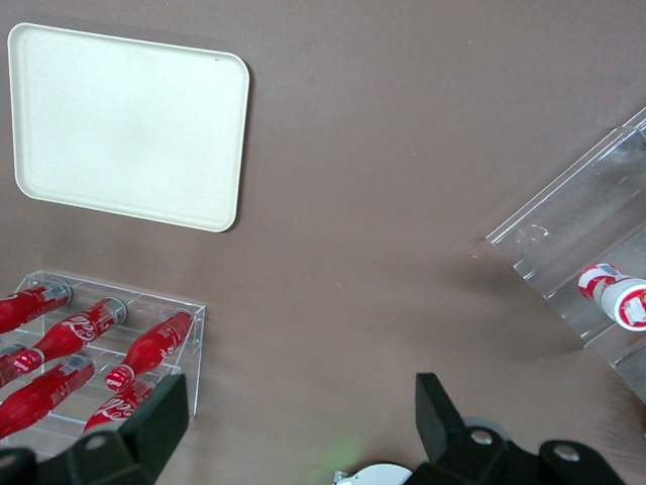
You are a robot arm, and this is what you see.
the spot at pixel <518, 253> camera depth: 58.8 cm
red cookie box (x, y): not in the image
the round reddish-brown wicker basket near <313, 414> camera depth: can't see any round reddish-brown wicker basket
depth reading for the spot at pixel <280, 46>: 55.3 cm
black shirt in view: N
